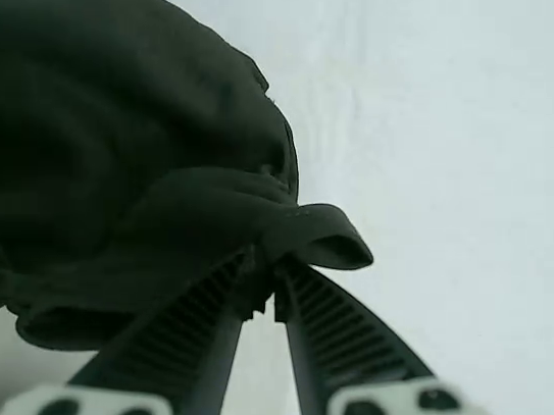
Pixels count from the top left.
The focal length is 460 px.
> Judge whether pixel (358,294) lies more than 20 inches away from the camera.
(A) Yes
(B) No
(B)
> dist pixel (483,314) to pixel (502,377)?
(A) 1.5 inches
(B) 3.3 inches
(C) 7.2 inches
(A)
> What is the depth value of pixel (262,7)?
(A) 71.2 inches
(B) 18.0 inches
(C) 9.0 inches
(D) 35.8 inches
(C)
> the depth at pixel (345,327)?
(A) 6.9 inches
(B) 3.9 inches
(B)
> the depth at pixel (502,377)?
(A) 5.3 inches
(B) 2.8 inches
(C) 10.1 inches
(D) 19.0 inches
(C)
> What's nearer the camera in this picture, pixel (241,102) or pixel (483,314)?
(A) pixel (241,102)
(B) pixel (483,314)
(A)
> What distance separates pixel (387,3) from the camera?
(A) 43.3 inches
(B) 20.2 inches
(C) 9.4 inches
(C)
> Find the real distance, not the image one, between pixel (262,7) and pixel (241,102).
(A) 1.4 inches
(B) 4.9 inches
(C) 2.6 inches
(C)
